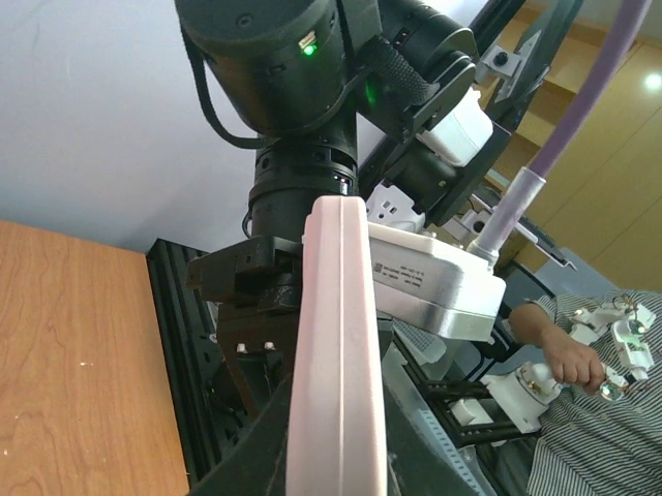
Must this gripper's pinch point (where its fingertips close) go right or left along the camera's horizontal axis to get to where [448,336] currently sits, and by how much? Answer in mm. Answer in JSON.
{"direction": "right", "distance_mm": 38}

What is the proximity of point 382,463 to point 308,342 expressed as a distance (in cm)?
2.3

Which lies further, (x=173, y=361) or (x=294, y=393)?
(x=173, y=361)

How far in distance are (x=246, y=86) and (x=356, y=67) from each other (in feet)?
0.23

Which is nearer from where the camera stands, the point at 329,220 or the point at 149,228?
the point at 329,220

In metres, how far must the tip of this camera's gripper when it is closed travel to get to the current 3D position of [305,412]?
0.03

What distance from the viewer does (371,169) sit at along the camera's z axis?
752 millimetres

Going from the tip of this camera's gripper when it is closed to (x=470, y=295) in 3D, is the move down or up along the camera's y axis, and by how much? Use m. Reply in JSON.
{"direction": "up", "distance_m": 0.020}

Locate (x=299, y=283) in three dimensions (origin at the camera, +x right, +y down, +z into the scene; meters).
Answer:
(-0.011, 0.014, 0.163)

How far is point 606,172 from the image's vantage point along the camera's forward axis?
2.93 meters

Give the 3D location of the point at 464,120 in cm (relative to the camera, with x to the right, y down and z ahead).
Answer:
(12.0, -11.3, 35.3)

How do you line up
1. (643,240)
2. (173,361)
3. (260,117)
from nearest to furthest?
(260,117) → (173,361) → (643,240)

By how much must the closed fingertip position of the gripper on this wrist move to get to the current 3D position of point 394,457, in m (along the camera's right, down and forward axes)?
(0.009, -0.001, -0.030)

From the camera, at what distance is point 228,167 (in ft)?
2.19

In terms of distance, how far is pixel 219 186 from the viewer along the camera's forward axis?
683mm

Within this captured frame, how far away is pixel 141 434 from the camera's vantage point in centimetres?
41.2

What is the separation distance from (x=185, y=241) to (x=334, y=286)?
2.267ft

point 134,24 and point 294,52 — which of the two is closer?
point 294,52

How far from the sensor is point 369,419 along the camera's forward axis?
62 millimetres

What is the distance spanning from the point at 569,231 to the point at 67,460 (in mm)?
3465

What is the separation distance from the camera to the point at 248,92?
15.6 cm

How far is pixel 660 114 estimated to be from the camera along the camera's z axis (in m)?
2.72

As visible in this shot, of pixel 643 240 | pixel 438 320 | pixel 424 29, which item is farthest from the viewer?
pixel 643 240

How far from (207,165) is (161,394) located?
1.164ft

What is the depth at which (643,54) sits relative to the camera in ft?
9.31

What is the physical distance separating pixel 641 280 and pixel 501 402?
245.0 centimetres

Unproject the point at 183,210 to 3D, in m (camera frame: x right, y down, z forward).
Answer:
(-0.243, -0.066, 0.682)
